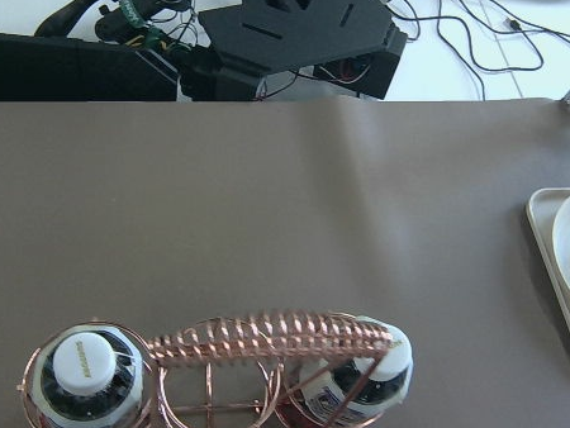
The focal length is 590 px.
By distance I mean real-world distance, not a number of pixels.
the spot at column 103, row 169 / the spot at column 270, row 109 distance: 201 mm
the spot at column 42, row 10 distance to camera: 784 mm
the spot at column 108, row 165 distance from viewpoint: 607 mm
spatial distance the spot at column 42, row 10 to the spot at column 108, row 165: 315 mm
the spot at column 103, row 169 or the spot at column 77, row 414 in front: the spot at column 77, row 414
